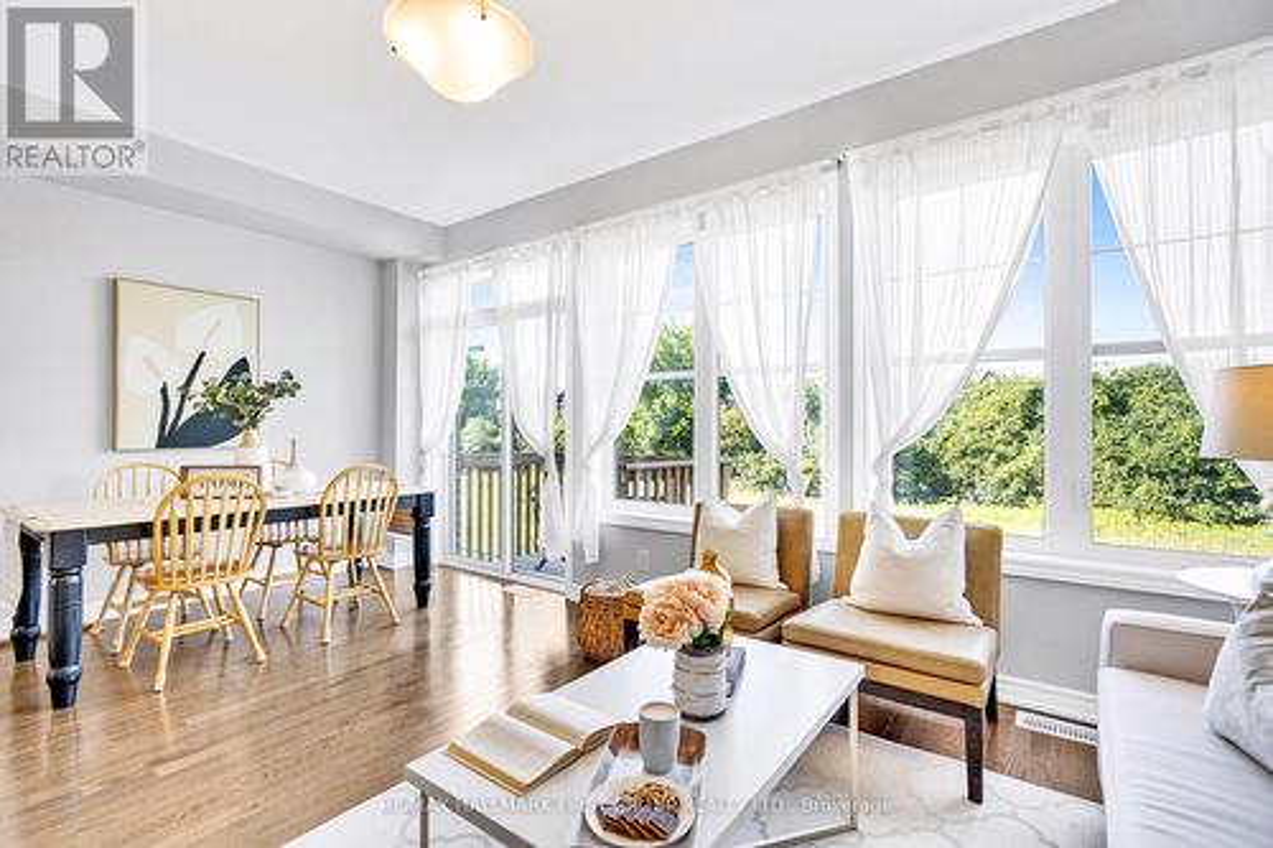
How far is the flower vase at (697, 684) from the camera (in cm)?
163.4
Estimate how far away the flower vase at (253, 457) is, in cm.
354.5
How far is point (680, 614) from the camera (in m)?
1.549
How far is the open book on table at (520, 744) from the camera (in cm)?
144.8
